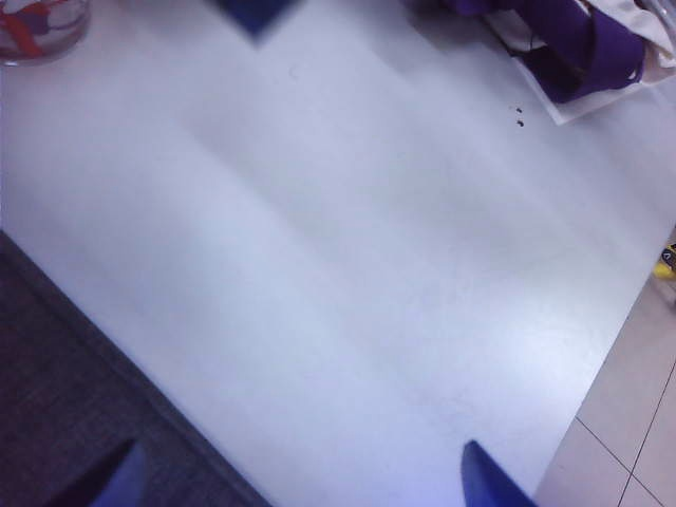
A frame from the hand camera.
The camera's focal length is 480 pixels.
(1) When you look at this picture and think about how far things are from the camera, which would you say is nearer, the spot at (320, 184) or the spot at (70, 389)?
A: the spot at (320, 184)
B: the spot at (70, 389)
Solution: B
(2) Straight-line distance, the spot at (417, 319) to the spot at (89, 138)?
A: 10.2 centimetres
B: 19.3 centimetres
Solution: B
(3) How long would a straight line from the spot at (320, 184) to the spot at (70, 389) be?
A: 31.1 centimetres
B: 119.9 centimetres
C: 61.0 centimetres
D: 15.8 centimetres
Solution: D
(4) Range to the spot at (417, 319)?
A: 14.6 centimetres
B: 49.7 centimetres
C: 26.9 centimetres
D: 91.7 centimetres
Solution: C
(5) depth of the spot at (308, 305)
A: 39.3 centimetres
B: 24.8 centimetres
Solution: B
(6) I want to know how far the spot at (89, 138) is from the camera.
A: 23.4 centimetres
B: 8.9 centimetres
C: 38.1 centimetres
D: 14.4 centimetres
Solution: A
(7) How far does the camera sit from the spot at (451, 466)?
A: 11.5 centimetres
B: 24.8 centimetres
C: 53.6 centimetres
D: 5.3 centimetres
Solution: B
(8) Check whether the distance from the camera to the spot at (89, 44) exceeds 60 centimetres.
A: Yes
B: No
Solution: B
